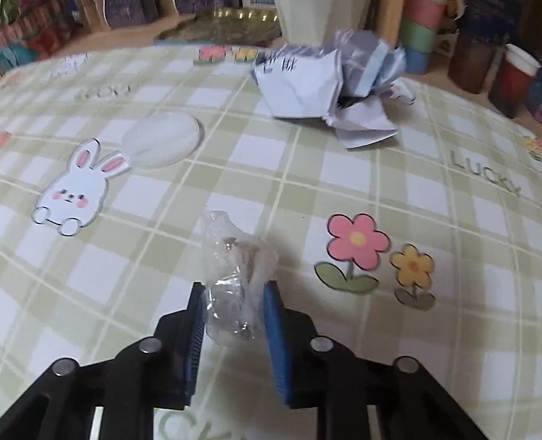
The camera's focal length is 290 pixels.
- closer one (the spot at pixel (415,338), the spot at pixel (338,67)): The spot at pixel (415,338).
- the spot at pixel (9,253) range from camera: 14.9 cm.
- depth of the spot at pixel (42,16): 38.6 cm.
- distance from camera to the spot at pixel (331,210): 17.9 cm.
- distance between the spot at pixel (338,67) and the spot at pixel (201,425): 22.5 cm.
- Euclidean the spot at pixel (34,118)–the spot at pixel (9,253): 20.2 cm.
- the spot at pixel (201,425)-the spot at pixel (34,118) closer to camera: The spot at pixel (201,425).
